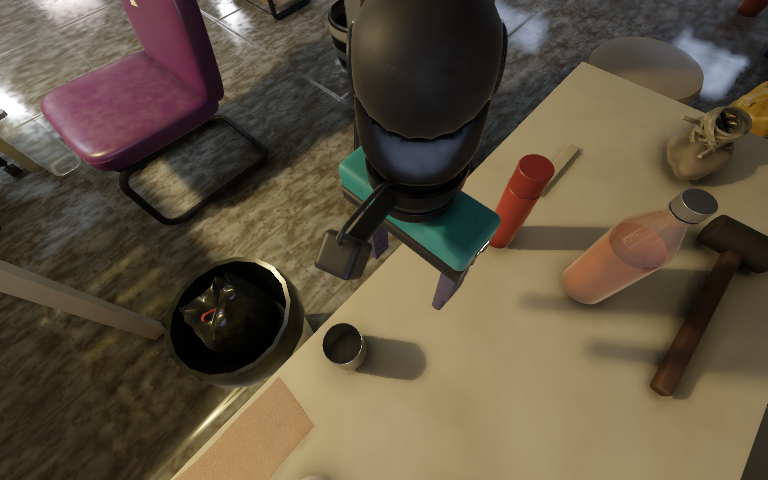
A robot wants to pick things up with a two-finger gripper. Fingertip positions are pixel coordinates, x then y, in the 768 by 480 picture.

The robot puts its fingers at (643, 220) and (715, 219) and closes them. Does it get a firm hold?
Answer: Yes

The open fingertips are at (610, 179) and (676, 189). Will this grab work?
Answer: No

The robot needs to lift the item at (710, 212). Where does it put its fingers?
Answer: [[654, 199], [700, 236]]

